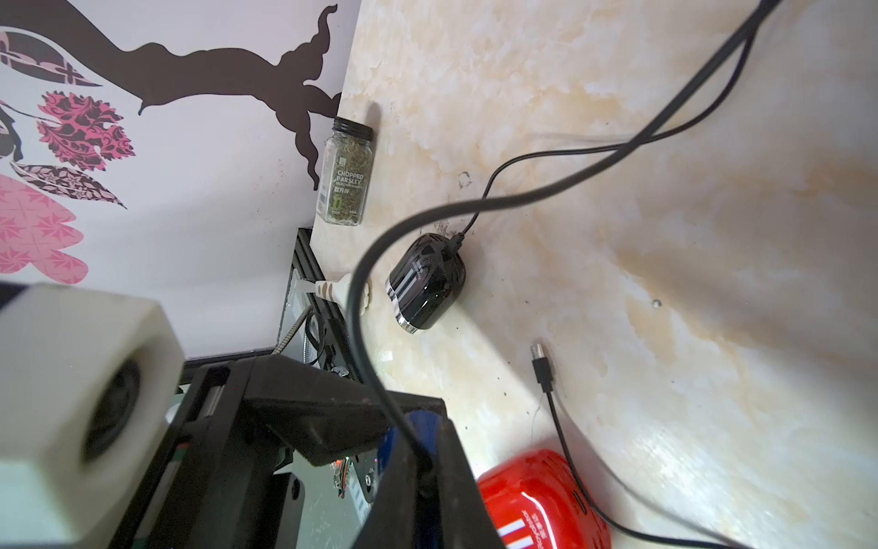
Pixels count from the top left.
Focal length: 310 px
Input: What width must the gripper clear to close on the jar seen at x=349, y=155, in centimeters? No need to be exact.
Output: 5 cm
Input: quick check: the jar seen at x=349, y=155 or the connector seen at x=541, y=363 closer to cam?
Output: the connector
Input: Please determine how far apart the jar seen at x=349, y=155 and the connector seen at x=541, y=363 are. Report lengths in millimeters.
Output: 270 mm
